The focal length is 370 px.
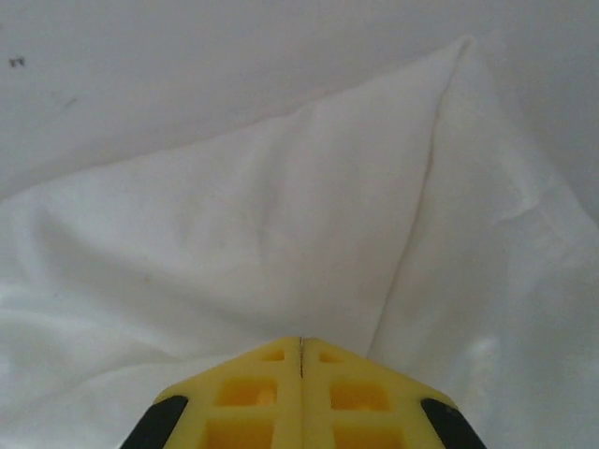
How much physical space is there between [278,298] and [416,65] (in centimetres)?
8.4

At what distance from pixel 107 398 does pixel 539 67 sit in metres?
0.187

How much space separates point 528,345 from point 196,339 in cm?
11.1

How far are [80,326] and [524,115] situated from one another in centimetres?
16.9

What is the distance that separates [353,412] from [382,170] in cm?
7.1

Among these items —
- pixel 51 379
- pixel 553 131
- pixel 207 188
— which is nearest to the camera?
pixel 553 131

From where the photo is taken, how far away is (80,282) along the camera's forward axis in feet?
0.456

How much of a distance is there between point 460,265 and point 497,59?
0.059 m

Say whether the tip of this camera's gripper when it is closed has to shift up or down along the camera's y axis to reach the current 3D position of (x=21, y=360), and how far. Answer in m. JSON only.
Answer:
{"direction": "down", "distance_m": 0.022}

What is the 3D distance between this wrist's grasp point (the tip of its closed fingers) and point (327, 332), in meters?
0.032

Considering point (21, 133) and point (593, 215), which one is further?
point (21, 133)

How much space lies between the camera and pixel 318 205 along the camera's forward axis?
0.116 metres

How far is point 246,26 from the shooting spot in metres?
0.109

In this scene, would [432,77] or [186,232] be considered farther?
[186,232]

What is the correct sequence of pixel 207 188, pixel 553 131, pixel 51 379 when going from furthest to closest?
pixel 51 379
pixel 207 188
pixel 553 131

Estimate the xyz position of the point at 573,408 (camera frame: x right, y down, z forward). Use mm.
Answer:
(87, 58, 115)

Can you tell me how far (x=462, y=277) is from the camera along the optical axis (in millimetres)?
113

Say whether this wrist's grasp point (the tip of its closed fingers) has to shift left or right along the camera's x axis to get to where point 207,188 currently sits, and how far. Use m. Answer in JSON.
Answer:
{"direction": "left", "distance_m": 0.031}

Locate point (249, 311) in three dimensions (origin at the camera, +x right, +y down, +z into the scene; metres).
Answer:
(-0.017, 0.031, 0.128)

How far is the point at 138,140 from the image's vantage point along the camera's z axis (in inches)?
4.83

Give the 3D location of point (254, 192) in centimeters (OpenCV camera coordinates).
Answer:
(-1.4, -1.0, 11.9)

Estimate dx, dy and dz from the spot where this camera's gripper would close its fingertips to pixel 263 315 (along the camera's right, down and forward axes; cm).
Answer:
(-1.3, -0.2, 3.4)

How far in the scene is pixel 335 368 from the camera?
7.4 centimetres

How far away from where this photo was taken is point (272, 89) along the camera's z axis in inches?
4.38

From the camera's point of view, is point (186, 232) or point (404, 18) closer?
point (404, 18)

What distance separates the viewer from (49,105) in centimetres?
12.6

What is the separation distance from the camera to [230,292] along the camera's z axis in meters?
0.128
